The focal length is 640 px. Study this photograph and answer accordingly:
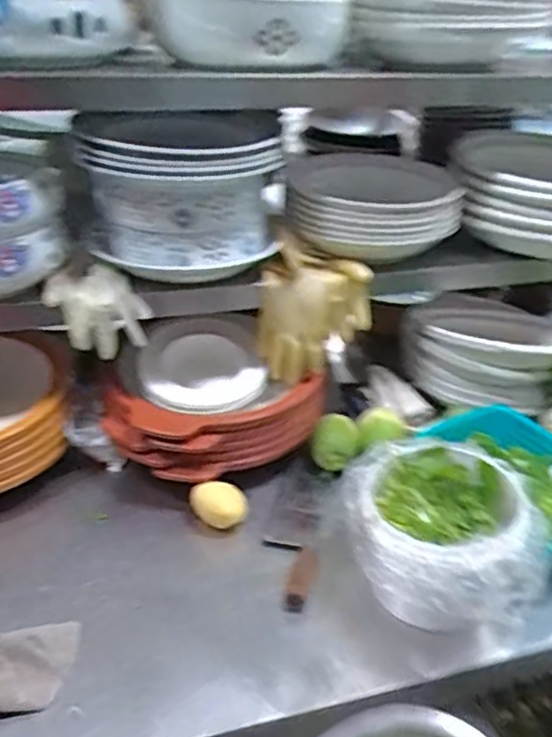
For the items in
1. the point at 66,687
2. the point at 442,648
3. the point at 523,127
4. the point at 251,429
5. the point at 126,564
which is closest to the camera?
the point at 66,687

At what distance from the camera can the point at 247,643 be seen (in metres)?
0.804

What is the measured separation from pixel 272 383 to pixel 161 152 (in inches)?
16.14

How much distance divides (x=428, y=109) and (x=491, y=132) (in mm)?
170

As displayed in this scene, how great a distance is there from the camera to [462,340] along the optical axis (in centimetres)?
115.7

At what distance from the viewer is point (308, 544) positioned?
36.78 inches

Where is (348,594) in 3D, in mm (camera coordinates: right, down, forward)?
(99, 311, 871)

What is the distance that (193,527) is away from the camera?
97.4 cm

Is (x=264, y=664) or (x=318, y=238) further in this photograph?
(x=318, y=238)

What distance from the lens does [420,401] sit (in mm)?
1195

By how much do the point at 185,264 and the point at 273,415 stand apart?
270mm

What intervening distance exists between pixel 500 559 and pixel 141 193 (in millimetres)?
652

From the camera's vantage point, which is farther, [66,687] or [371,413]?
[371,413]

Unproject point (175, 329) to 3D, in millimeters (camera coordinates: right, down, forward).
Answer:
(-167, -65, 1064)

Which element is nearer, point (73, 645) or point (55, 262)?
point (73, 645)

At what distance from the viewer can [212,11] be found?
801 mm

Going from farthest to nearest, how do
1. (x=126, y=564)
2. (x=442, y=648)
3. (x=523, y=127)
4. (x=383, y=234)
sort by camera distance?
(x=523, y=127) → (x=383, y=234) → (x=126, y=564) → (x=442, y=648)

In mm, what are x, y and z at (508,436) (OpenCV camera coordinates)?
(396, 116, 1089)

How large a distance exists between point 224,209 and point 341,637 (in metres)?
0.603

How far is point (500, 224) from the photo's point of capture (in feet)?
3.642

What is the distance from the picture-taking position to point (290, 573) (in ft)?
2.918

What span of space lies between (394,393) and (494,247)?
316mm

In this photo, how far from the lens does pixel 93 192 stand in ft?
3.080
